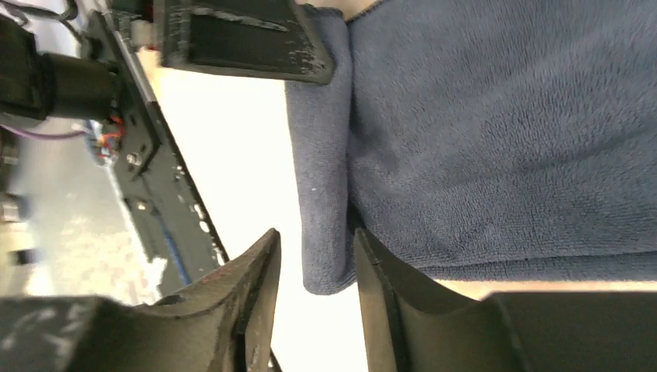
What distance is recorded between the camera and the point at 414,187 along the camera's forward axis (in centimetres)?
18.7

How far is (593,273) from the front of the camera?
0.14 m

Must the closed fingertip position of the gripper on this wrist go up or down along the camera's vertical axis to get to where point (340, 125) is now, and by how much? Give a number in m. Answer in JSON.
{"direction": "up", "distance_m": 0.056}

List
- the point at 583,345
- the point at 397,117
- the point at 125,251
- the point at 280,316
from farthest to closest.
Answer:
the point at 125,251
the point at 280,316
the point at 397,117
the point at 583,345

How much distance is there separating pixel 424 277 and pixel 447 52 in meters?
0.13

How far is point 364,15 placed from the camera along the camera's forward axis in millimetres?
195

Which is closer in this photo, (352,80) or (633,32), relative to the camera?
(633,32)

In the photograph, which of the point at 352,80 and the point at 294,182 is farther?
the point at 294,182

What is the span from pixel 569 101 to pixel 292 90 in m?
0.14

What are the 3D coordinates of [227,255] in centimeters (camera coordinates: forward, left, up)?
(29.2, 8.9, -5.9)

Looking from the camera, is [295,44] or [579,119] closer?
[579,119]

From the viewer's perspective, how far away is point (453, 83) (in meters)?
0.17

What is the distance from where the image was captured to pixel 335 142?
188 millimetres

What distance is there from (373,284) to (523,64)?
0.12 meters

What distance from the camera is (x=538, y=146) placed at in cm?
15.1

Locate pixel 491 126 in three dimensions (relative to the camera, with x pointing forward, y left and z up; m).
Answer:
(0.161, -0.079, 0.030)

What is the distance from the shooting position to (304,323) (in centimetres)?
24.6

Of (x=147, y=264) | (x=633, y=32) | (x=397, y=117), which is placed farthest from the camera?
(x=147, y=264)

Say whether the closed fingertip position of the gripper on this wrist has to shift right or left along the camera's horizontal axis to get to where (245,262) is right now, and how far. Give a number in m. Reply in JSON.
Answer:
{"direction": "left", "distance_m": 0.021}

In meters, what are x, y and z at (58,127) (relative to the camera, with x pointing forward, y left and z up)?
(0.473, 0.386, 0.087)

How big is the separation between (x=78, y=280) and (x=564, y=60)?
24.27 inches

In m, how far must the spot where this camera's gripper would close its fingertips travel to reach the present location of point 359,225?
0.06

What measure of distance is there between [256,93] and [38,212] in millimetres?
563

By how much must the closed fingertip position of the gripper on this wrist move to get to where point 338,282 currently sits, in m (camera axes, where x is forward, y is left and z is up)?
(0.042, -0.009, -0.033)

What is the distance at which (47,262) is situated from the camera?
22.36 inches

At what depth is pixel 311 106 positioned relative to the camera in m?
0.19
